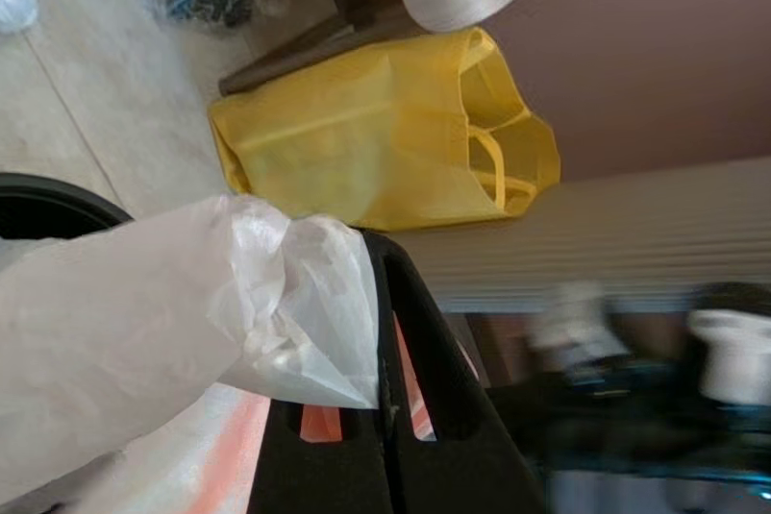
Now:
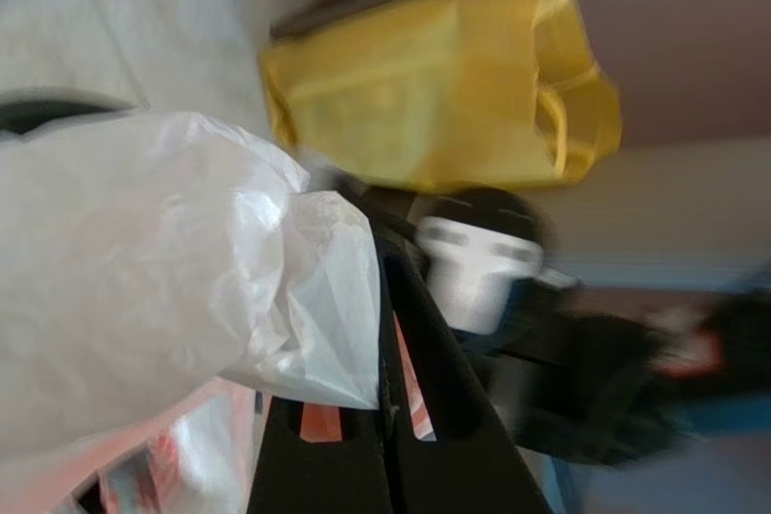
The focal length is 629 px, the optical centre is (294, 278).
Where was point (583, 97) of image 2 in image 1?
[518, 137]
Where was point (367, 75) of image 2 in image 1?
[311, 125]
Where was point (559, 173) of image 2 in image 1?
[500, 208]
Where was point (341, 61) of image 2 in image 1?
[285, 113]
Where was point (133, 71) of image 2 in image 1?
[85, 132]
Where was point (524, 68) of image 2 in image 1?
[455, 113]
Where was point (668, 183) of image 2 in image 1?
[605, 212]
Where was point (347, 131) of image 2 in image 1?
[297, 178]
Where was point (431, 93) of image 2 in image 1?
[372, 139]
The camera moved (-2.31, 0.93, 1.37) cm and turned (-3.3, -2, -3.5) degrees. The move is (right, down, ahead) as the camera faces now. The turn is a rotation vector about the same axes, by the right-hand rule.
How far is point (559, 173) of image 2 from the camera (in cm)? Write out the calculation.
Same point in image 1: (500, 208)
Lens distortion: small
With the camera's turn undone = (500, 208) rotated by (3.3, 2, 3.5) degrees = (531, 184)
Shift in x = 531 − 559 = -28 px
Pixels from centre = 531 − 294 = 237 px
Depth = (focal length × move right − pixels from centre × move ahead) ÷ shift = (629 × (-2.31) − 237 × 1.37) ÷ (-28) = (-1452.99 − 324.69) ÷ (-28) = -1777.68 ÷ (-28) = 63.5 cm
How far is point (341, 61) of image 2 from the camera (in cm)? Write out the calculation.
Same point in image 1: (285, 113)
Lens distortion: small
With the camera's turn undone = (285, 113) rotated by (3.3, 2, 3.5) degrees = (318, 74)
Shift in x = 318 − 341 = -23 px
Pixels from centre = 318 − 294 = 24 px
Depth = (focal length × move right − pixels from centre × move ahead) ÷ shift = (629 × (-2.31) − 24 × 1.37) ÷ (-23) = (-1452.99 − 32.88) ÷ (-23) = -1485.87 ÷ (-23) = 64.6 cm
